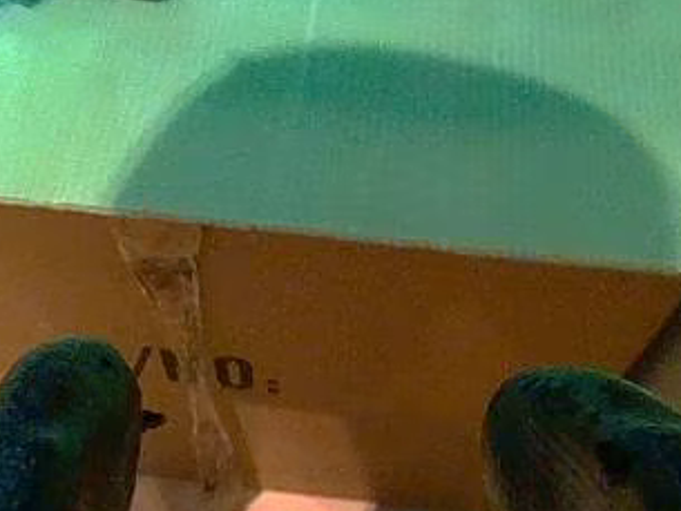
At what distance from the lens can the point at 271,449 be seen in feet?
1.974

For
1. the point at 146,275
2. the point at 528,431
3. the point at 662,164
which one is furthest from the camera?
the point at 146,275

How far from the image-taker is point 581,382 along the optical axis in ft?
0.296

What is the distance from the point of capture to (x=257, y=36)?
29.5 cm

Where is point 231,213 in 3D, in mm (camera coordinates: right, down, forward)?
(-32, -12, 260)

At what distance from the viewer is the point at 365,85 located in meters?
0.284

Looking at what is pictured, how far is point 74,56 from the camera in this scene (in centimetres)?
29.1

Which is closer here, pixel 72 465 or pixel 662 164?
pixel 72 465

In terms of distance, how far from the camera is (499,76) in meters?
0.285

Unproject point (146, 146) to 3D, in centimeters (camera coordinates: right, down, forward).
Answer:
(-5.9, -3.3, 27.3)

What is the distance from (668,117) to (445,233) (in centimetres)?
7.6

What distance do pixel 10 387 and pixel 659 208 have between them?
0.701 feet

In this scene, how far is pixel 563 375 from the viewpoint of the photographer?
9.4 centimetres

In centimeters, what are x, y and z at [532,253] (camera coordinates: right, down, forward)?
(5.2, 0.0, 25.2)

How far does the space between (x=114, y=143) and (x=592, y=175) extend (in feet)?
0.461

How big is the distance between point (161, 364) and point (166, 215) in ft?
0.790

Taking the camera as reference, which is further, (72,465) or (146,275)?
(146,275)

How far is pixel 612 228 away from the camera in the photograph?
0.255 m

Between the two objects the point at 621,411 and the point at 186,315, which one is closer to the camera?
the point at 621,411

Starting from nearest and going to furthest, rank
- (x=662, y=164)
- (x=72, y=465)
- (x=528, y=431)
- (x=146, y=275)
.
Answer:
1. (x=72, y=465)
2. (x=528, y=431)
3. (x=662, y=164)
4. (x=146, y=275)

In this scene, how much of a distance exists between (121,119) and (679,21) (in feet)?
0.575

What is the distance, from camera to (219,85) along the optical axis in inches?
11.21

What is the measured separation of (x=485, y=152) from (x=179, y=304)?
0.606 feet
